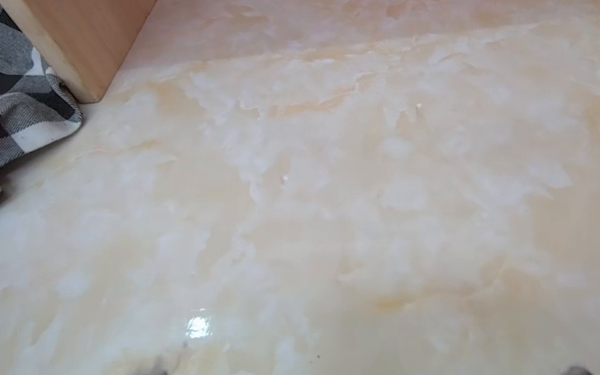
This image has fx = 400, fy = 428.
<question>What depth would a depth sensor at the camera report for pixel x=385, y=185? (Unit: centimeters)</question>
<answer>21.6 cm</answer>
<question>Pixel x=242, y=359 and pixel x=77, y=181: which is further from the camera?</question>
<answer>pixel x=77, y=181</answer>
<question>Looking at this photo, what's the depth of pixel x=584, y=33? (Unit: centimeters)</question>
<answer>25.6 cm</answer>
